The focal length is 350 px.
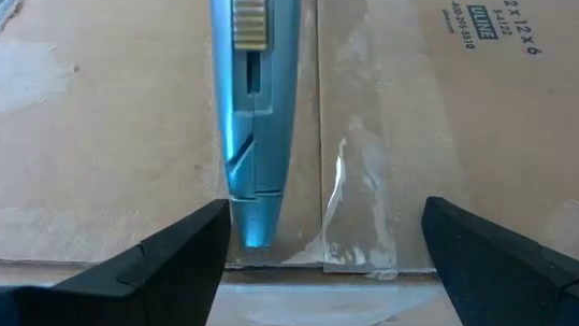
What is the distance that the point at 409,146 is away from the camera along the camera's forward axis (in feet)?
0.408

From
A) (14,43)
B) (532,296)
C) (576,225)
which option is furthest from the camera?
(14,43)

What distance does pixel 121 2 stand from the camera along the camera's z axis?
165mm

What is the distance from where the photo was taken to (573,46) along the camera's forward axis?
15.0 centimetres

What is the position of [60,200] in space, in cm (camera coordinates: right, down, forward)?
(-7.6, 1.3, 11.8)

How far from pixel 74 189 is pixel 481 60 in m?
0.166

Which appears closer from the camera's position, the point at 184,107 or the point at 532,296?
the point at 532,296

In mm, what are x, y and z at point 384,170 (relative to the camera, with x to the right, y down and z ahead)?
(33, 3, 120)

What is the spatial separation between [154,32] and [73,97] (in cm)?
4.4

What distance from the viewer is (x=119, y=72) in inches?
5.67

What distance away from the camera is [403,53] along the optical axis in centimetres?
14.6

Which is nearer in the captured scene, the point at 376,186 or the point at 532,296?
the point at 532,296

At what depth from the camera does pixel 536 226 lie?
0.110 m

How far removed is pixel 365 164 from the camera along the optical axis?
12.1cm

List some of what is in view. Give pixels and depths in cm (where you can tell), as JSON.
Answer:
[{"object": "brown carton", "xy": [469, 99], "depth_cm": 13.5}, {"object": "blue cutter", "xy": [252, 99]}]

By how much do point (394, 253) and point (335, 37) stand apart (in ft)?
0.308

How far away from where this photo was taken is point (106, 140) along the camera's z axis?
12.8cm
